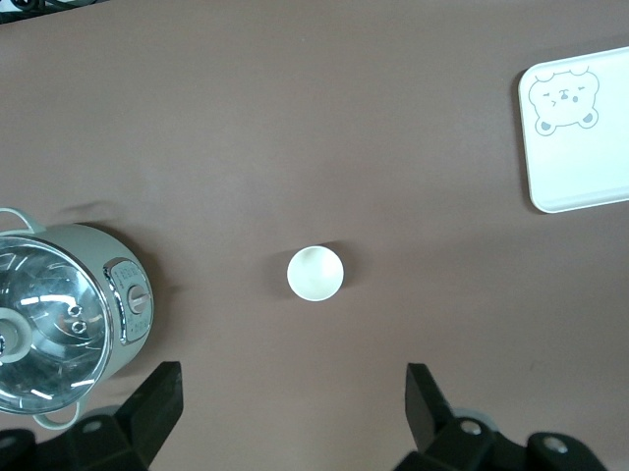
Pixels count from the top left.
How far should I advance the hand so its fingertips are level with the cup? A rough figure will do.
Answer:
Around 40cm
